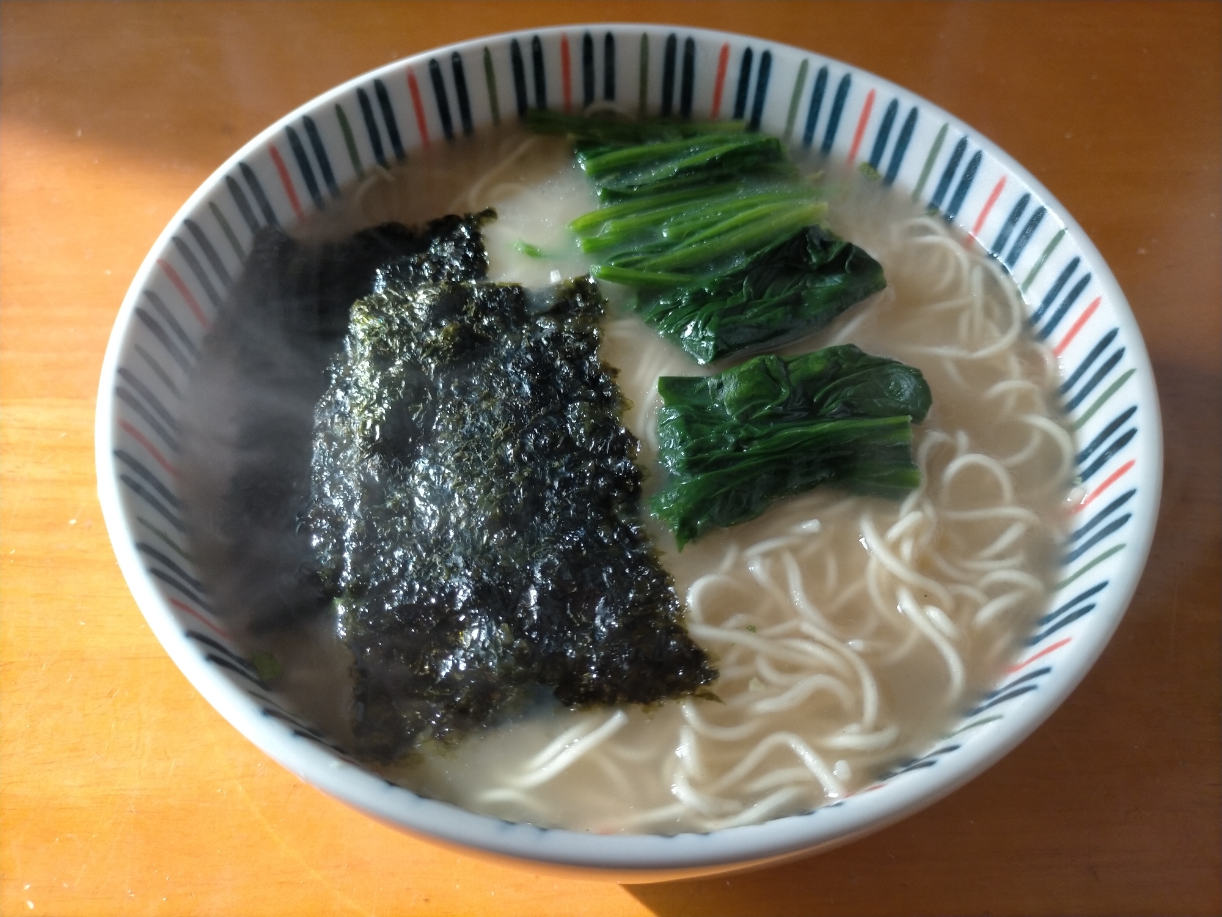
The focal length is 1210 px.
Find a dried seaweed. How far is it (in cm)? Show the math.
Pixel: (486, 515)
Opposite edges: (439, 283), (523, 698)
Size in the image = √((523 - 439)² + (698 - 283)²) = 423 px
Real size ≈ 7.7 cm
Distance from the camera = focal length × real size / size in the image = 1210 × 7.7 / 423 = 22.0 cm
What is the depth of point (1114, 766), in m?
0.222
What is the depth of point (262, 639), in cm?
21.0
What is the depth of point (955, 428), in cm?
24.5
